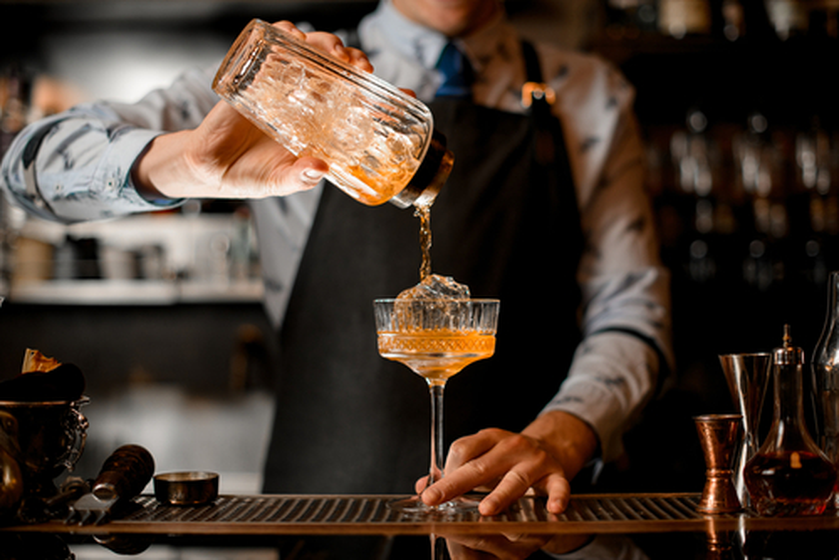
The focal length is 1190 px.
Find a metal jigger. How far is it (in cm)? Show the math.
Position in the image: (747, 404)
Edges: (744, 507), (749, 354)
Span in pixels = √((749 - 744)² + (507 - 354)²) = 153 px
Actual span ≈ 12.1 cm
Distance = focal length · actual span / span in pixels = 1190 · 12.1 / 153 = 94.1 cm
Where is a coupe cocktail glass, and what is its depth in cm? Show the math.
Position in the image: (437, 361)
Edges: (435, 512), (437, 300)
Span in pixels = √((437 - 435)² + (512 - 300)²) = 212 px
Actual span ≈ 17.1 cm
Distance = focal length · actual span / span in pixels = 1190 · 17.1 / 212 = 96.0 cm
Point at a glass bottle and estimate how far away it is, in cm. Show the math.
Position in the image: (336, 118)
Edges: (230, 51), (442, 185)
Span in pixels = √((442 - 230)² + (185 - 51)²) = 251 px
Actual span ≈ 19.3 cm
Distance = focal length · actual span / span in pixels = 1190 · 19.3 / 251 = 91.5 cm
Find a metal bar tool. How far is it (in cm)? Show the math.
Position in the image: (113, 485)
Edges: (67, 523), (148, 451)
Span in pixels = √((148 - 67)² + (523 - 451)²) = 108 px
Actual span ≈ 8.4 cm
Distance = focal length · actual span / span in pixels = 1190 · 8.4 / 108 = 92.6 cm
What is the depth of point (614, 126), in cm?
140.9
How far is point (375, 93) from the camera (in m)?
0.912
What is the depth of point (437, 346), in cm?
95.5
